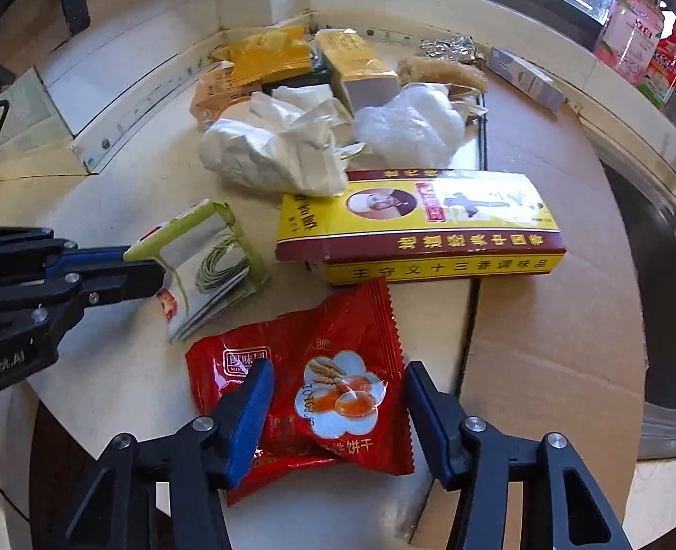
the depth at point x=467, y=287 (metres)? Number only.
0.163
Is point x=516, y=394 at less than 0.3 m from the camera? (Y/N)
Y
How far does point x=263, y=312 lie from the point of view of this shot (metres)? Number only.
0.155
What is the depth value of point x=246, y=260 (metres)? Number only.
0.151
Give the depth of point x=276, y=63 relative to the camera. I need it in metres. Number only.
0.206
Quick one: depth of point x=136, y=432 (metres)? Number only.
0.112
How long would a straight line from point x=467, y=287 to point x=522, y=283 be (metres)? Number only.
0.044
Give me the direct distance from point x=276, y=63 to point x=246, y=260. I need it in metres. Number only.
0.186
